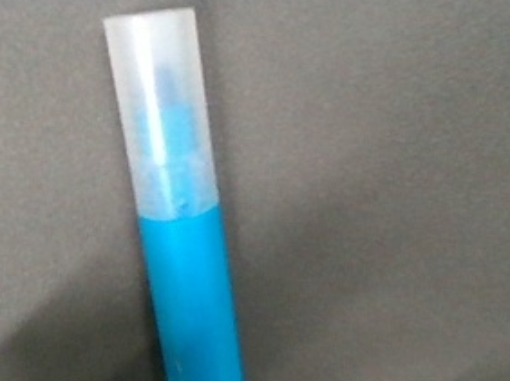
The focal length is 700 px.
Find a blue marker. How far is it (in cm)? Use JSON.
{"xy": [154, 46], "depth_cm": 11.8}
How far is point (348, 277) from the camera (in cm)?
14.8
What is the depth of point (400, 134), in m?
0.138
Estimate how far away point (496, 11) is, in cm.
13.2
